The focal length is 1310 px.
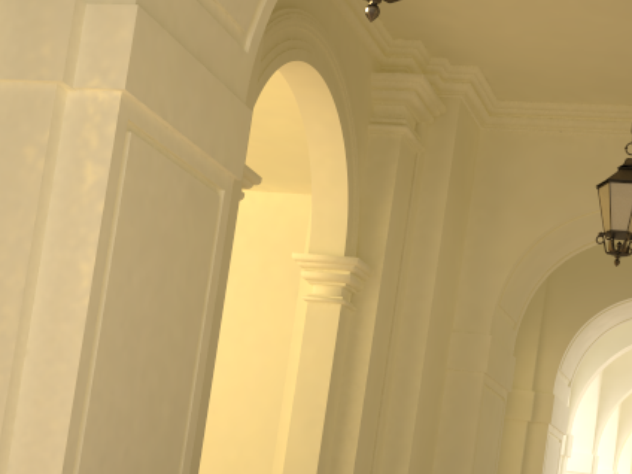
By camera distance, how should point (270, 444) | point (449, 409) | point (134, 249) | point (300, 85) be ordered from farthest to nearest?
point (270, 444)
point (449, 409)
point (300, 85)
point (134, 249)

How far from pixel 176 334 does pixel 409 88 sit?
669 centimetres

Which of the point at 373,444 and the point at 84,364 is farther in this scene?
the point at 373,444

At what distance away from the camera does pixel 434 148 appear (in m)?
14.1

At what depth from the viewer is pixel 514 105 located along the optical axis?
48.6 feet

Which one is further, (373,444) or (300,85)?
(373,444)

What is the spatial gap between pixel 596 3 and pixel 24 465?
25.2ft

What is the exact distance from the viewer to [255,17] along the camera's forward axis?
26.2 feet

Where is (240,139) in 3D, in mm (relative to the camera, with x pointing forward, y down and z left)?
(7871, -554, 436)

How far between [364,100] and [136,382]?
22.9 feet

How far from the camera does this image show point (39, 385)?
6.37 meters

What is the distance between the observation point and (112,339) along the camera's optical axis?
6.62 metres

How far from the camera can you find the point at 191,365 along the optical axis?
747 cm

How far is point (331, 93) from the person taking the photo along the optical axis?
12.3 m

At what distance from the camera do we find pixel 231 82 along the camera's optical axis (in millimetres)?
7801

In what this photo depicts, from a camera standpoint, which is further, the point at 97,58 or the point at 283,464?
the point at 283,464

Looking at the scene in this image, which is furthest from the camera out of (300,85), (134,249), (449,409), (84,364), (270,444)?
(270,444)

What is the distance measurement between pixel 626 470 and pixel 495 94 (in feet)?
71.1

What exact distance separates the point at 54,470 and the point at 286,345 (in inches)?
547

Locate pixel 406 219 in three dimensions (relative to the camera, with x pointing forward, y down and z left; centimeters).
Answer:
(1380, -17, -94)

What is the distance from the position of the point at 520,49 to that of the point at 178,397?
722cm

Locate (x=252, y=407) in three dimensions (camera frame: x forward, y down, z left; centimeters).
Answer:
(2001, 261, 98)

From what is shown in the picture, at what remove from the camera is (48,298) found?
21.2 ft
